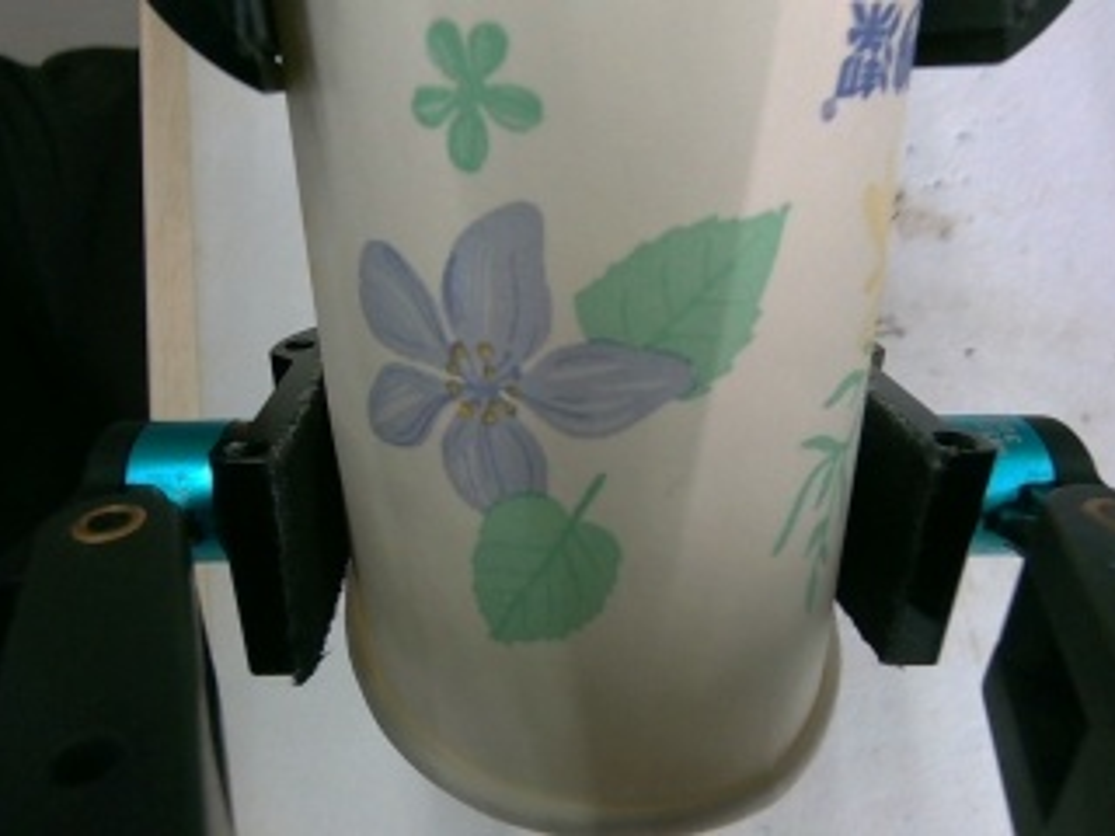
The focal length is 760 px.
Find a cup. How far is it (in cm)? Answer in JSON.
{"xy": [597, 165], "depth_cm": 5.7}
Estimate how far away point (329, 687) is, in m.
0.16
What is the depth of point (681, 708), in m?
0.08
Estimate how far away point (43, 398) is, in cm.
28.6
